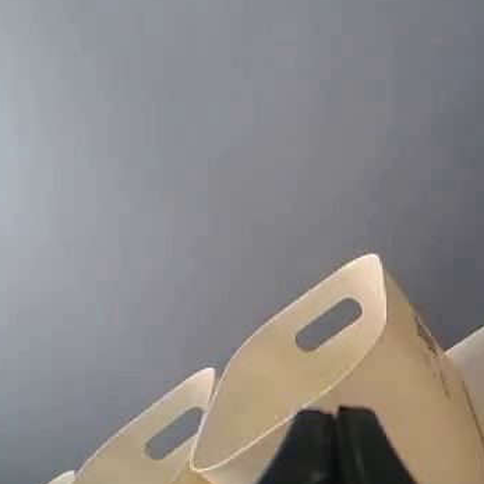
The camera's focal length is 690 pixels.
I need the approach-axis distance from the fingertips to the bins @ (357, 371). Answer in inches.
Looks like 10.7 inches.
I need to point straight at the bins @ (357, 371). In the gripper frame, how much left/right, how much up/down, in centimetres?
Move 1.5 centimetres to the right and 13.1 centimetres down.
